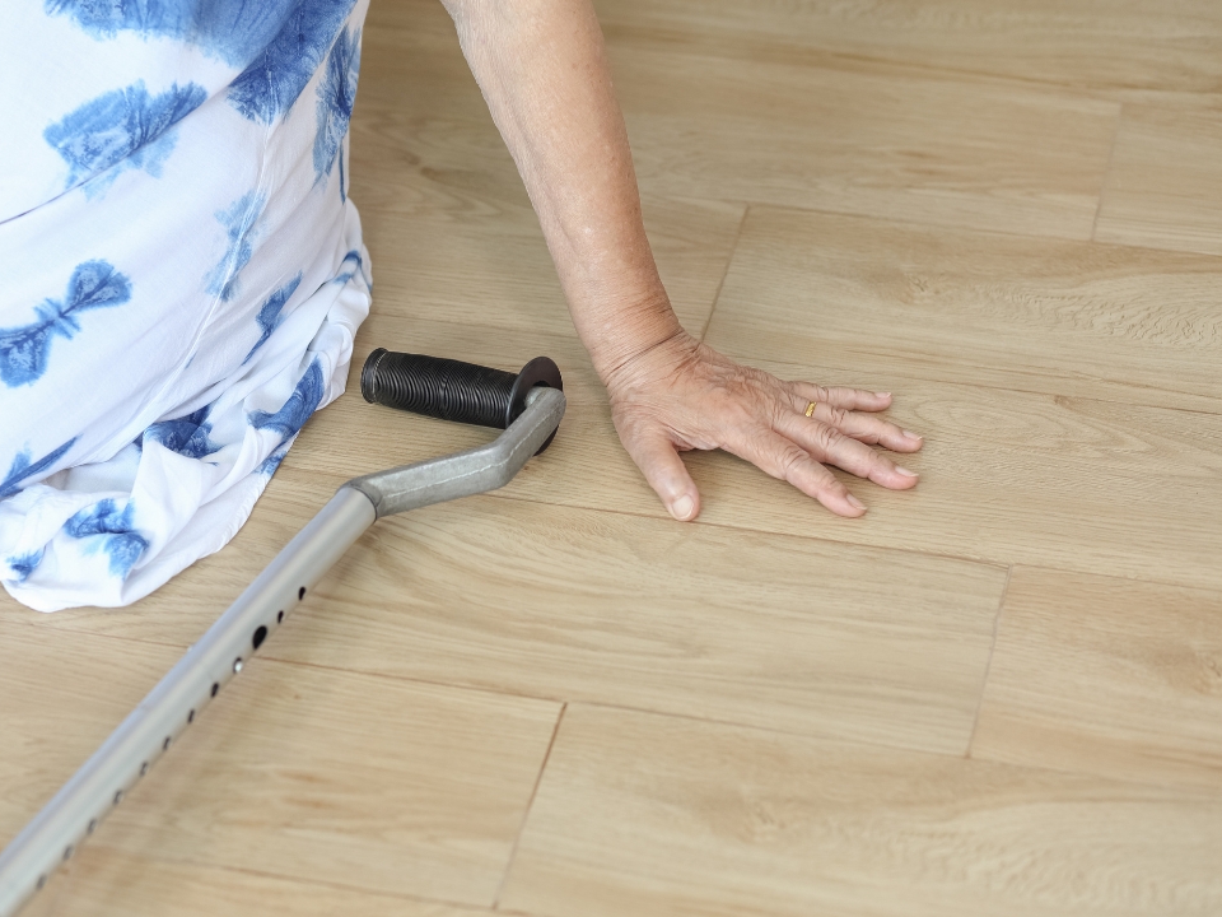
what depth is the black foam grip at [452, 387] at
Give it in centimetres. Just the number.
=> 130.2
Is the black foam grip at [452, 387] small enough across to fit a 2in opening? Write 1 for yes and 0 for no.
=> 1
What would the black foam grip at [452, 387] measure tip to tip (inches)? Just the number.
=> 4.3
